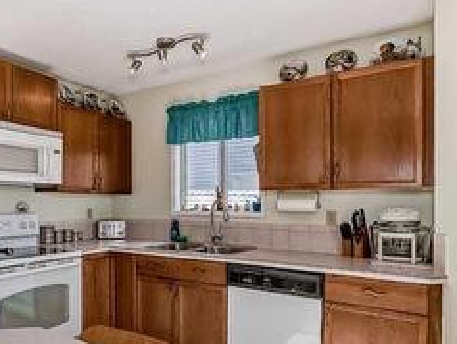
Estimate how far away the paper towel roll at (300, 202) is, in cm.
267.2
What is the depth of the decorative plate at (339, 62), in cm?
246.3
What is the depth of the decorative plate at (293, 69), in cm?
262.7
